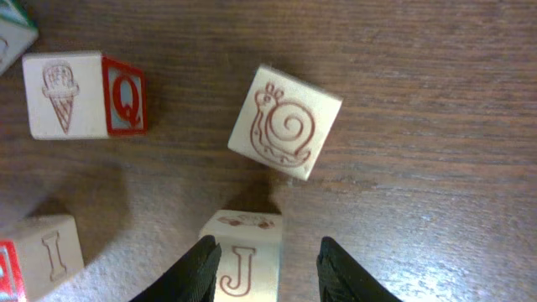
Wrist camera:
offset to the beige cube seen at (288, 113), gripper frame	7 mm to the right, then 44 mm up, then 17 mm forward.
